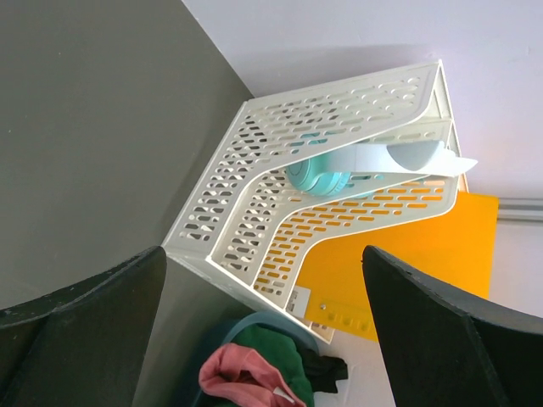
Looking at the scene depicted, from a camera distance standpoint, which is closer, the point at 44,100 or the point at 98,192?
the point at 44,100

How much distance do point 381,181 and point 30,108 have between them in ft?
1.20

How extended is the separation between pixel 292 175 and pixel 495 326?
34.8 cm

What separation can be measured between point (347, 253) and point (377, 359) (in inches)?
7.26

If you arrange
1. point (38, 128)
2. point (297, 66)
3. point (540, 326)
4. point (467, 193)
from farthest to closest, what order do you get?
point (467, 193) → point (297, 66) → point (38, 128) → point (540, 326)

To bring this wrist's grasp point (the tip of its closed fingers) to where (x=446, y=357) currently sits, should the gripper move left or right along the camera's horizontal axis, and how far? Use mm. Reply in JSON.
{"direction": "right", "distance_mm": 46}

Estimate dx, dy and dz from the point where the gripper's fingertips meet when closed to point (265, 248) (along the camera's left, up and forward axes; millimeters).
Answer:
(4, -34, 278)

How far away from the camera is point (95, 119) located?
0.34 m

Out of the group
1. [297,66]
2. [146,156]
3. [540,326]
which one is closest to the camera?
[540,326]

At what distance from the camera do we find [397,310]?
0.358 ft

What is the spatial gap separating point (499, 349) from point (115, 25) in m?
0.42

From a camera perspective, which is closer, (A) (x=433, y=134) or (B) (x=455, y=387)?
(B) (x=455, y=387)

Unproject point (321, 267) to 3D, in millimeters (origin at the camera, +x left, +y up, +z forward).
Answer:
(-76, -93, 506)

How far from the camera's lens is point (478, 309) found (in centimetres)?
7.9

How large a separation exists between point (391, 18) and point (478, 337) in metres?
0.36

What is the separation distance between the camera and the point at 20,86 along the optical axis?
290mm

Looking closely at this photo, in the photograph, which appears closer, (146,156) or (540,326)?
(540,326)

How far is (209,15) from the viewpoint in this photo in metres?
0.42

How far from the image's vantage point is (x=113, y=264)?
1.182ft

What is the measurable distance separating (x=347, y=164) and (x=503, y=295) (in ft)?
1.13

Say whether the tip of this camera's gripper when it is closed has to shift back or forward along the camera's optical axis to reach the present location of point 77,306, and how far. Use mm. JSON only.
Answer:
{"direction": "back", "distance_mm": 69}

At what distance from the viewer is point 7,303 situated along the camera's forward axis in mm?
289

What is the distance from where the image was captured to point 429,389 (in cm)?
8.8

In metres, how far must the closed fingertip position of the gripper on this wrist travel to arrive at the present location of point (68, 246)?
0.26

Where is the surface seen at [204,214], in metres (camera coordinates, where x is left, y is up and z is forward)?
(0.081, -0.010, 0.399)

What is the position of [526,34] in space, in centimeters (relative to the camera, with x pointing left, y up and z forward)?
(-23.8, 16.1, 30.8)

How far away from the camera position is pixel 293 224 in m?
0.54
